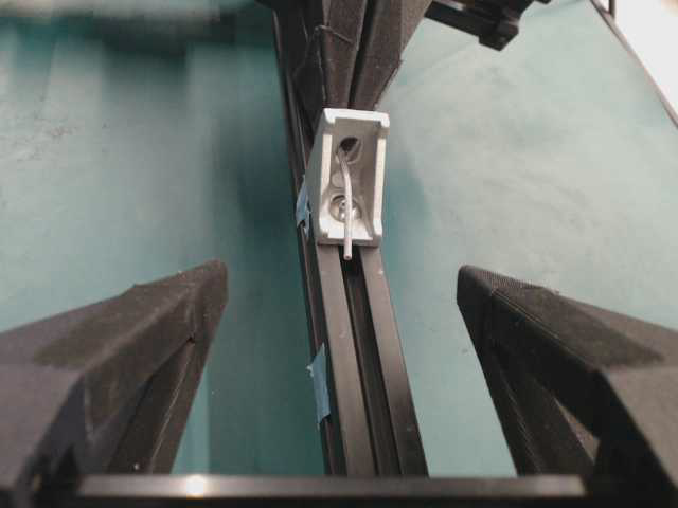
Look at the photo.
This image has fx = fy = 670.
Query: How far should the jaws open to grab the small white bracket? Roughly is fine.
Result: Around 22 millimetres across.
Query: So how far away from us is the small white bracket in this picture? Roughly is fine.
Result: It's about 193 millimetres away.
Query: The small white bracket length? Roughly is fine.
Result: I'd say 37 millimetres.
